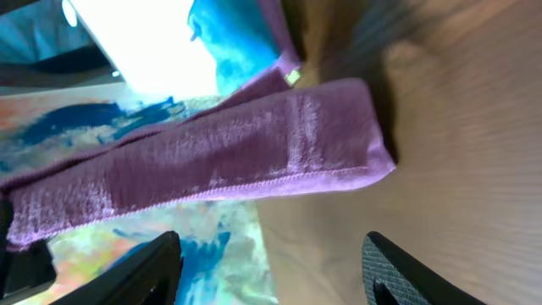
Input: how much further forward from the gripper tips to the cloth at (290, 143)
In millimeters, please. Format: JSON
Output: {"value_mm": 95}
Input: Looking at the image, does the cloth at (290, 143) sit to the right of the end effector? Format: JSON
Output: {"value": true}
